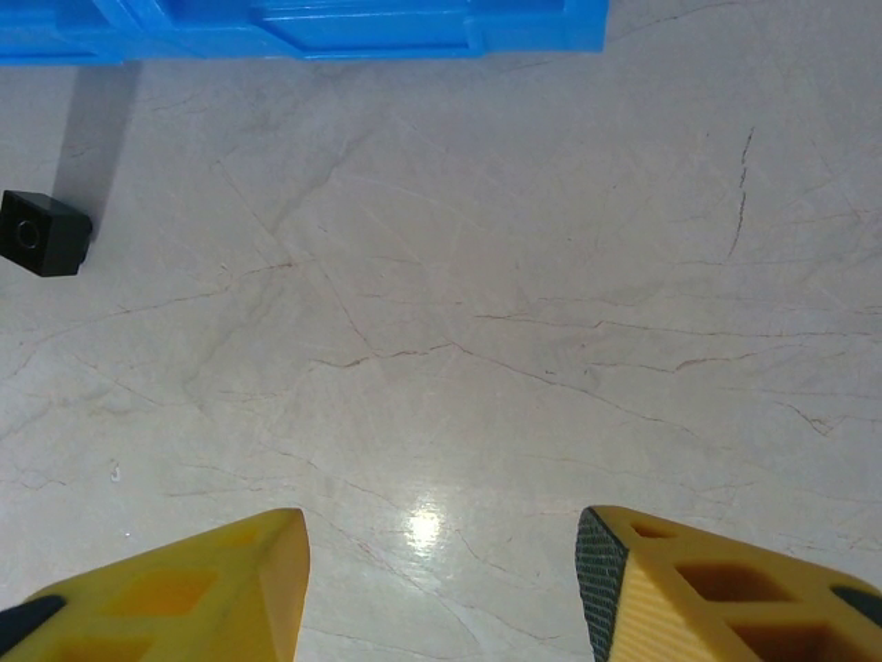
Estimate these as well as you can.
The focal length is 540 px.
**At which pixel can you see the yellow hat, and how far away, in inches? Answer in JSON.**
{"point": null, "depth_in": null}

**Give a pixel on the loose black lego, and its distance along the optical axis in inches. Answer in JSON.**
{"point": [46, 233], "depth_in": 9.8}

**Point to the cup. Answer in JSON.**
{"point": null}

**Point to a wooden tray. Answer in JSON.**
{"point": null}

